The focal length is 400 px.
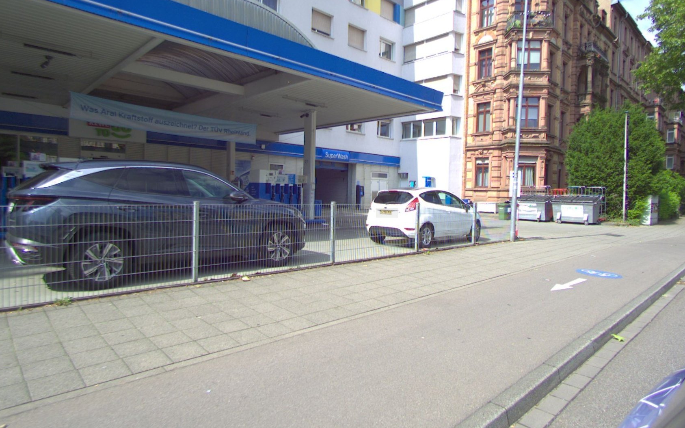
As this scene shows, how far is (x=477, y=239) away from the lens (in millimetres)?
11129

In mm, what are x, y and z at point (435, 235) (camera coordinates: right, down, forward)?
(2253, 490, 9873)

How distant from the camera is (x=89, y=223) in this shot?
479 centimetres

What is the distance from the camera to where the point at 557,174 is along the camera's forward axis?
29076mm

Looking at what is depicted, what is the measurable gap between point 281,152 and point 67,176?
61.4ft

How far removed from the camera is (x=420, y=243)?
8.85 metres

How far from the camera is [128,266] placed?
5140 mm

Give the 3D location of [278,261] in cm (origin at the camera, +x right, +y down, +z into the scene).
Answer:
(-107, 76, 675)

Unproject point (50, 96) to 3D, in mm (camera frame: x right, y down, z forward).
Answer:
(-10647, -4097, 14224)

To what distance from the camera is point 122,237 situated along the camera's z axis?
5122mm

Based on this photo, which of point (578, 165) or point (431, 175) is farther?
point (431, 175)

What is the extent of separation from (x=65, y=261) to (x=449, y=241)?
908 cm

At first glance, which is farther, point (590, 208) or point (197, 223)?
point (590, 208)

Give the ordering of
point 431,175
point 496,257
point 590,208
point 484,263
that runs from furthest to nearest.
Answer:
point 431,175 > point 590,208 > point 496,257 > point 484,263

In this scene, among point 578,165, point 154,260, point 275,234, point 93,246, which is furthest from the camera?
point 578,165

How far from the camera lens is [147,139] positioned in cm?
1810

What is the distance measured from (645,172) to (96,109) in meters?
24.5

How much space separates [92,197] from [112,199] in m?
0.22

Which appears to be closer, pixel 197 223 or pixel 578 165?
pixel 197 223

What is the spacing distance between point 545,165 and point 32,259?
89.1 feet

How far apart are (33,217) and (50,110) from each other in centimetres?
1409

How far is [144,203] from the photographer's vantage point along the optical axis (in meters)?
5.35

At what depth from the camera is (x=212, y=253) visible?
598 cm
